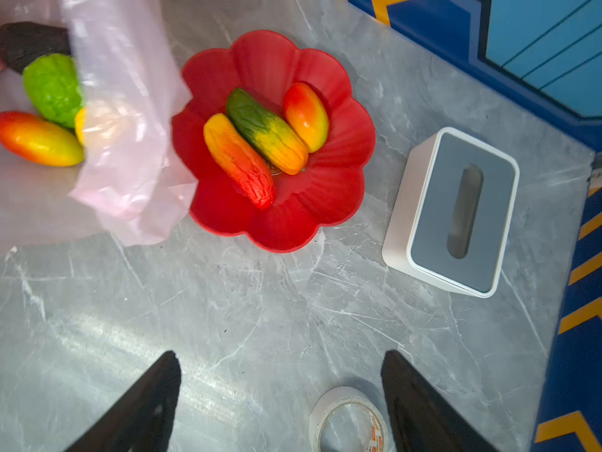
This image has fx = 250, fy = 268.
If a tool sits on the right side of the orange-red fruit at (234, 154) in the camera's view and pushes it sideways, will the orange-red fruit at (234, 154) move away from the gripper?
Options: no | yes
yes
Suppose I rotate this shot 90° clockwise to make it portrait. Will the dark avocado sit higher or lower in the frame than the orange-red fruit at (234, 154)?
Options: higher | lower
higher
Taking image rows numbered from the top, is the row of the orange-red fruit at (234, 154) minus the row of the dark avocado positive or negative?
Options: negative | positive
positive
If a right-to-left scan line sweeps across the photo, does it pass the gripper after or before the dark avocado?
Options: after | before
before
